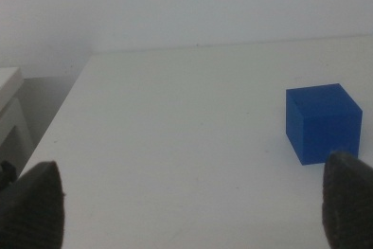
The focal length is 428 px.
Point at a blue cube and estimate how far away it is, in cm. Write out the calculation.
Pixel: (324, 123)
Edges: (286, 128), (360, 119)
Size in the image = √((360 - 286)² + (128 - 119)²) = 75 px
True size ≈ 6.8 cm
Depth = focal length · true size / size in the image = 428 · 6.8 / 75 = 38.8 cm
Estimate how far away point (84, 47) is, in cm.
66.4
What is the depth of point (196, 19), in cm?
63.0
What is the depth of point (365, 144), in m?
0.40
